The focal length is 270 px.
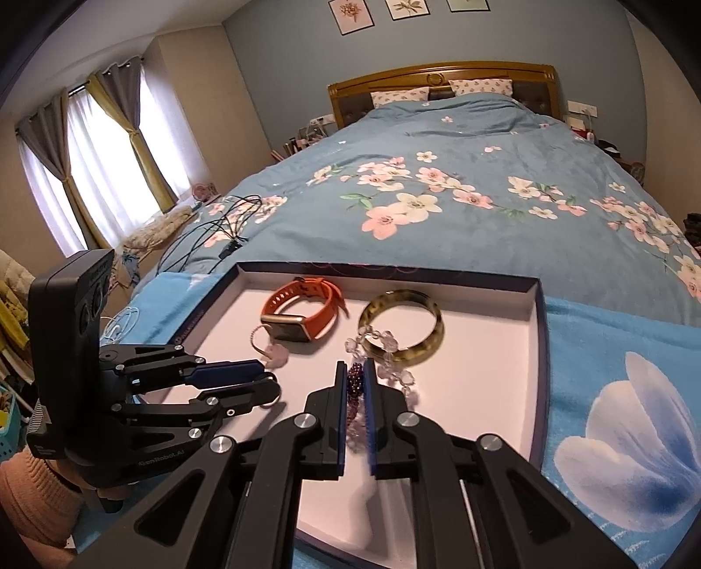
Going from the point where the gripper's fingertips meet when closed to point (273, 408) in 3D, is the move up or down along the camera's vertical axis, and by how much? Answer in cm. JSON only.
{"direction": "down", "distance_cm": 3.8}

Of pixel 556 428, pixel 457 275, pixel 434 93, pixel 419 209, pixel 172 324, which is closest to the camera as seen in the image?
pixel 556 428

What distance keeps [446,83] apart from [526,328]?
2016mm

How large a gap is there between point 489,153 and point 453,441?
92.4 centimetres

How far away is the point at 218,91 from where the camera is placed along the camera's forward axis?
173.5 cm

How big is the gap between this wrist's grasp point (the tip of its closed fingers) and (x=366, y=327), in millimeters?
72

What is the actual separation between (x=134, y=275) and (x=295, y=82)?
7.098 feet

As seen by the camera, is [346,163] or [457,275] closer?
[457,275]

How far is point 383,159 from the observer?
0.676 metres

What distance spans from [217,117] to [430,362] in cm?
278.6

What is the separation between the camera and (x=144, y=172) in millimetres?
1671

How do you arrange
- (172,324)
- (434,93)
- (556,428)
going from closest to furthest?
(556,428) → (172,324) → (434,93)

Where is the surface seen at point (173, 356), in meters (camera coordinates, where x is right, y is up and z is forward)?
(-0.133, -0.039, 0.166)

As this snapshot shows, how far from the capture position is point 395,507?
11.1 cm

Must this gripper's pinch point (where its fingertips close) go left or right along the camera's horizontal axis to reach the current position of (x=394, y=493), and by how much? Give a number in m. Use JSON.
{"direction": "right", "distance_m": 0.022}

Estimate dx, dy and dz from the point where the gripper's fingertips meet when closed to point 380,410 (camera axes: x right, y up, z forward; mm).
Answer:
(8, 1, -46)

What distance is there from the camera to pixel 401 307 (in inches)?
8.22

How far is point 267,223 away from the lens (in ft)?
1.921

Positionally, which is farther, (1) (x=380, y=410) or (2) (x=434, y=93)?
(2) (x=434, y=93)

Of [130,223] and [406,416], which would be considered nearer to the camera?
[406,416]

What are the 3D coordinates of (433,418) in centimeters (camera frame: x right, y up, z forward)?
(4.7, -6.7, 14.2)

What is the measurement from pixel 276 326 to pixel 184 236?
3.080 ft

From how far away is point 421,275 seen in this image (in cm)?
19.6

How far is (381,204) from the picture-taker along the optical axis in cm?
46.6

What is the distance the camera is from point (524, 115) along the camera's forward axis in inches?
39.72

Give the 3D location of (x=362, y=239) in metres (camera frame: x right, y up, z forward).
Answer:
(0.016, 0.102, 0.419)

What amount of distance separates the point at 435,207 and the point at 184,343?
431 millimetres
